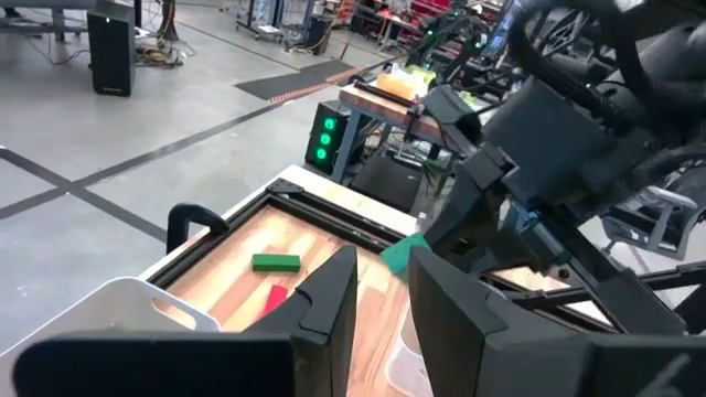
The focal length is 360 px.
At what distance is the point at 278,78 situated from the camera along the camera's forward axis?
4.382 metres

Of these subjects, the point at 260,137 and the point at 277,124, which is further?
the point at 277,124

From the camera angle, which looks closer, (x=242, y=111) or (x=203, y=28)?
(x=242, y=111)

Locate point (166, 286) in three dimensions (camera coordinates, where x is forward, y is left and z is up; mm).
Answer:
(476, 254, -113)

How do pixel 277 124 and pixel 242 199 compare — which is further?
pixel 277 124

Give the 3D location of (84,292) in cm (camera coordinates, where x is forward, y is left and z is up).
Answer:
(139.1, 106.7, -35.8)

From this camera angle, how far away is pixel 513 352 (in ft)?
0.176

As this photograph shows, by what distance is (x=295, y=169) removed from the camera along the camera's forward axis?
85.4 centimetres

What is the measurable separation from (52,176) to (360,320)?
2.134 m

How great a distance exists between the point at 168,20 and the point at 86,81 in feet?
5.442

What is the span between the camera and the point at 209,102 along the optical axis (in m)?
3.315

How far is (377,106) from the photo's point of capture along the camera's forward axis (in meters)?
1.609

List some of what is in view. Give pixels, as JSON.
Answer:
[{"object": "red block", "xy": [274, 298]}]

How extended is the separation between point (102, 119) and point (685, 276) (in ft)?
10.202

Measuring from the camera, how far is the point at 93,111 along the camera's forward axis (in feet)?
8.403

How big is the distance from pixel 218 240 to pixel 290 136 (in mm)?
2706

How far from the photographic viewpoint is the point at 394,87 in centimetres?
180.9

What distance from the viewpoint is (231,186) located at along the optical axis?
2273 millimetres
